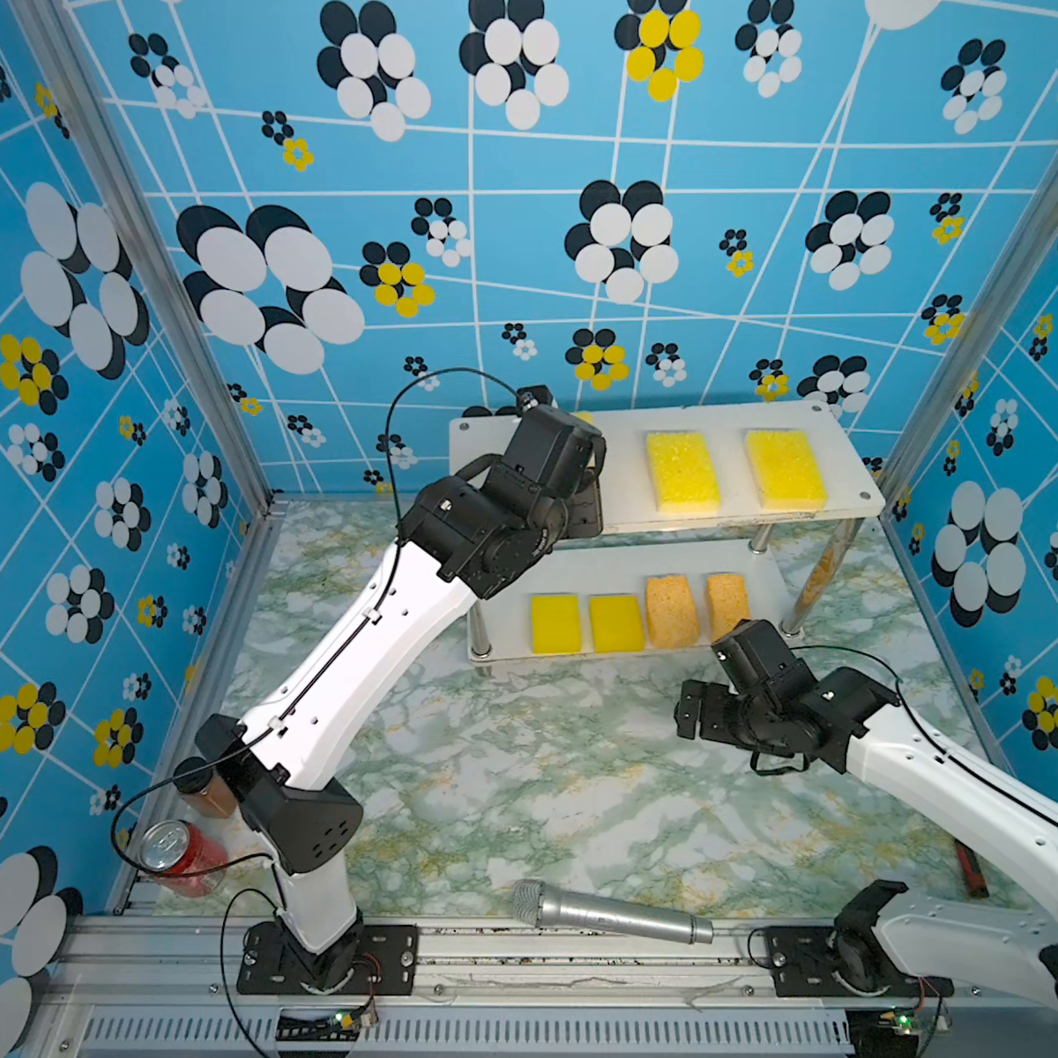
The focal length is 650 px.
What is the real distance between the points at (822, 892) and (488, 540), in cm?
67.5
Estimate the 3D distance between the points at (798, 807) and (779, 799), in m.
0.025
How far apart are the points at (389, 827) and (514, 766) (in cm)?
18.3
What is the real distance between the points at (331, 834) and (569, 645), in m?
0.516
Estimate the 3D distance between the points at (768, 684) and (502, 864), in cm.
43.0
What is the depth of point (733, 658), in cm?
65.1
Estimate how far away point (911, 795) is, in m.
0.518
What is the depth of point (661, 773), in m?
0.899
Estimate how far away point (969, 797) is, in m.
0.478
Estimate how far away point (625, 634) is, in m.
0.956
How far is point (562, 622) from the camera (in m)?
0.970
